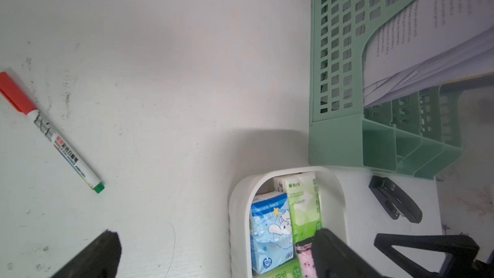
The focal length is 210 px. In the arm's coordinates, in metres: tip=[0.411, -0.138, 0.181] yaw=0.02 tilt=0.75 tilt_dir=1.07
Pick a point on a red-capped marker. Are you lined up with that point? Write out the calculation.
Red-capped marker: at (47, 130)
Going straight down, the gripper lands at: (157, 189)
Offset right in the picture ~ -0.113 m
Offset up in the picture ~ 0.062 m
Picture right, in the arm's axes = (cos(yaw), sin(yaw)) = (cos(0.02), sin(0.02)) = (1.000, 0.020)
Picture up, in the arm's axes = (-sin(yaw), cos(yaw)) = (-0.020, 1.000)
Move = offset right * picture right + offset up * picture up = -0.113 * (1.000, 0.020) + 0.062 * (-0.020, 1.000) = (-0.114, 0.060) m
New position = tip + move = (0.411, -0.138) + (-0.114, 0.060) = (0.297, -0.078) m
Distance to move = sqrt((-0.114)**2 + 0.060**2) = 0.129 m
Lined up (within 0.02 m)? 0.129 >= 0.02, so no
